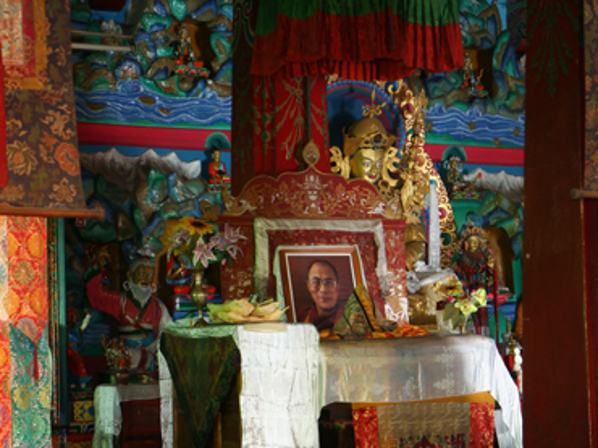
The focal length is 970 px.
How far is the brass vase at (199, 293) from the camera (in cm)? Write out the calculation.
Endpoints: (197, 269), (201, 325)
True size ≈ 34.0 cm
Size in the image = sqrt((201 - 197)^2 + (325 - 269)^2) = 56 px
Depth = focal length * true size / size in the image = 970 * 34.0 / 56 = 588.9 cm
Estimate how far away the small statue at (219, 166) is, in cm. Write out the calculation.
Endpoints: (217, 149), (219, 186)
True size ≈ 37.4 cm
Size in the image = sqrt((219 - 217)^2 + (186 - 149)^2) = 37 px
Depth = focal length * true size / size in the image = 970 * 37.4 / 37 = 980.5 cm
